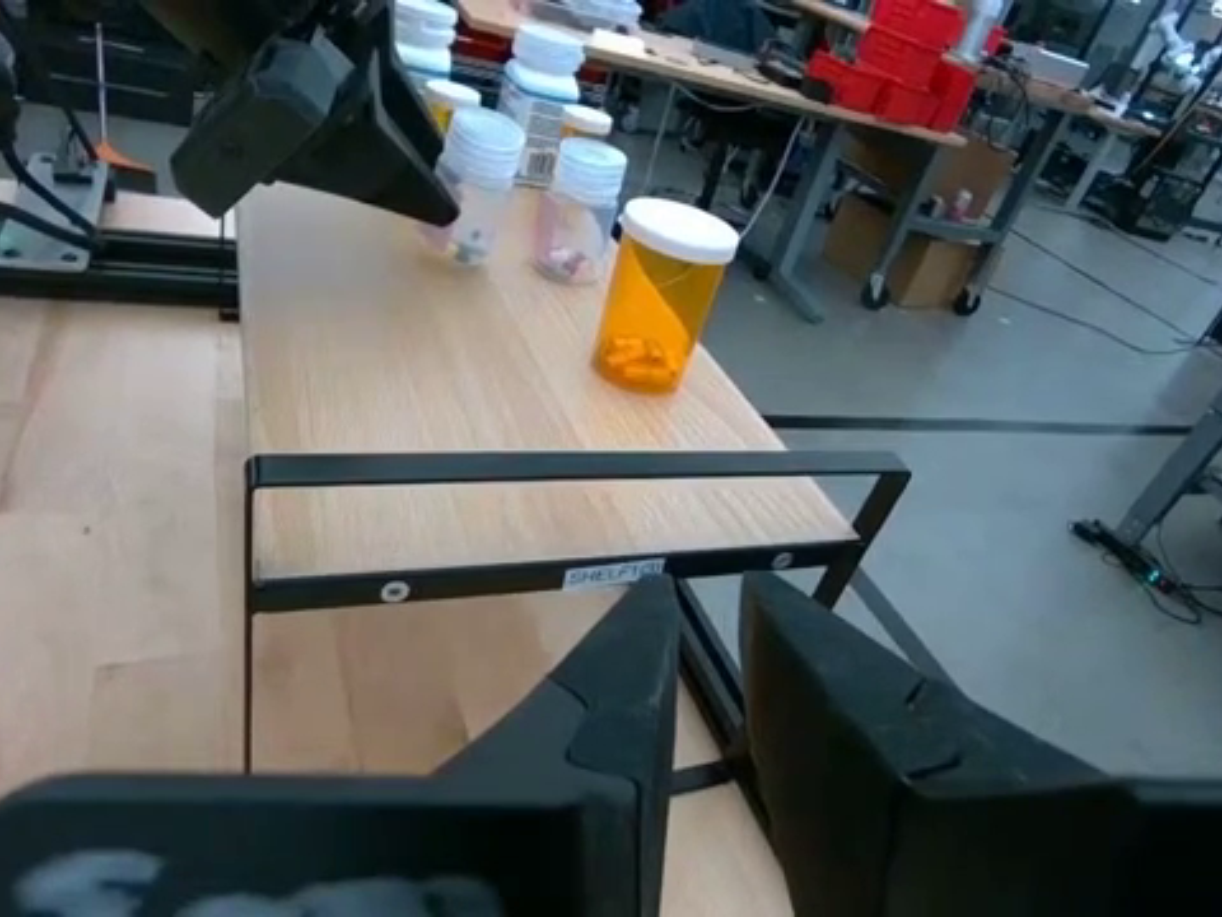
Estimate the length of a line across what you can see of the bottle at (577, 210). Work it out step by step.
True size ≈ 6.5 cm
Endpoints: (565, 281), (590, 141)
Size in pixels = √((590 − 565)² + (281 − 141)²) = 142 px
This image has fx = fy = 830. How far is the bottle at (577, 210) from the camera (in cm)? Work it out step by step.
Distance from the camera = focal length × true size ÷ size in pixels = 830 × 6.5 ÷ 142 = 38.0 cm
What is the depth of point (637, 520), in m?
0.27
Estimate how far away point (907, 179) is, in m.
3.19
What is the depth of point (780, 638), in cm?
8.5
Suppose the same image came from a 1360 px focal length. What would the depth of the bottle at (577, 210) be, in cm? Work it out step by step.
Distance from the camera = focal length × true size ÷ size in pixels = 1360 × 6.5 ÷ 142 = 62.3 cm
